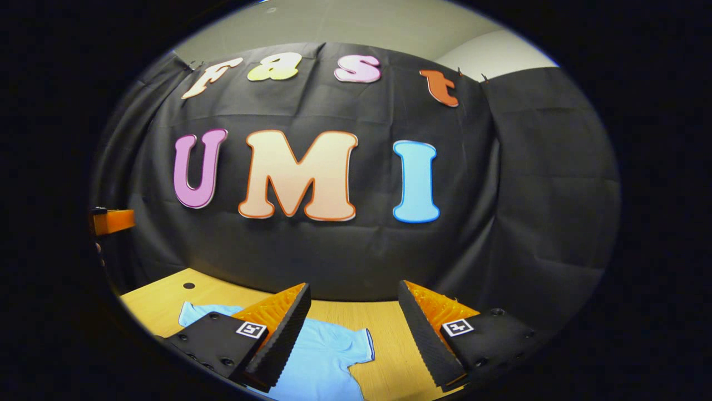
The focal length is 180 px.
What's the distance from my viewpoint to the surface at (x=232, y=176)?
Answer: about 444 millimeters
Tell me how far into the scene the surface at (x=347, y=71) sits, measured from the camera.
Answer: about 487 millimeters
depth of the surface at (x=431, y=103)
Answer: about 546 millimeters
